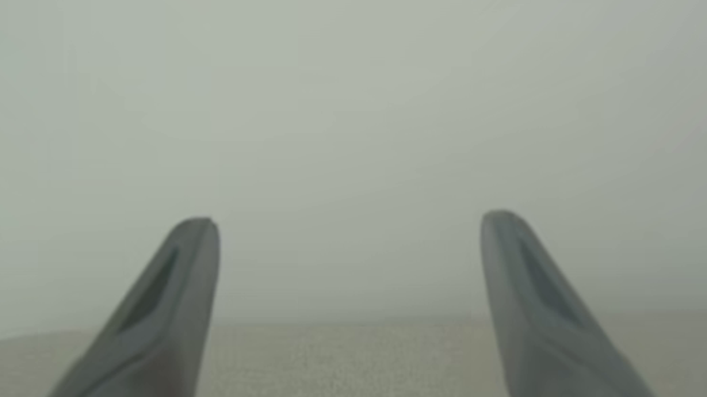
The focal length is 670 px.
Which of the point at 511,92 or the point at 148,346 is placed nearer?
the point at 148,346

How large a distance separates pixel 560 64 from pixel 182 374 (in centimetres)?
57.0

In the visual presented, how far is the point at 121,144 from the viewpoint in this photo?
2.106 feet

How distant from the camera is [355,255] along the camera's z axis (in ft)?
2.205

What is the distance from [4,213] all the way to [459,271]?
45.5 cm

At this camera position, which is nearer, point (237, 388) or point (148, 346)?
point (148, 346)

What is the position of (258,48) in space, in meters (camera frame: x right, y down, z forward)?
(-0.084, -0.136, 0.602)

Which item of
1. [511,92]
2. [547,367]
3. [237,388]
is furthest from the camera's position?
[511,92]

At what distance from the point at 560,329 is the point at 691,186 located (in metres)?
0.633

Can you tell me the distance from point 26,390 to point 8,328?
324 millimetres

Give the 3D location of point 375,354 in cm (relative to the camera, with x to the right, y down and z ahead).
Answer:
(1.6, 10.5, 45.4)

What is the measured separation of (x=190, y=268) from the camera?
0.091 m

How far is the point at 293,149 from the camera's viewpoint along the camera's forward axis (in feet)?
2.086

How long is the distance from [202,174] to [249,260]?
100mm

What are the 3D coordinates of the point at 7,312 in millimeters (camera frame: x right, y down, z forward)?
(-361, 119, 716)

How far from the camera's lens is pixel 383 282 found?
681 mm

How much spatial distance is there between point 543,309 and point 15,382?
46.0cm

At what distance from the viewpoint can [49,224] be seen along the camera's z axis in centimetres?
67.6

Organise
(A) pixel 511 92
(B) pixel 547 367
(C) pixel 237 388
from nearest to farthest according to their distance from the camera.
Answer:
(B) pixel 547 367 < (C) pixel 237 388 < (A) pixel 511 92

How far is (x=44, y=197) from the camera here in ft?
2.181

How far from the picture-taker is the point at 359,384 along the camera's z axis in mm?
419

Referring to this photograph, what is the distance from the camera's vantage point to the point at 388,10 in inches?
23.04
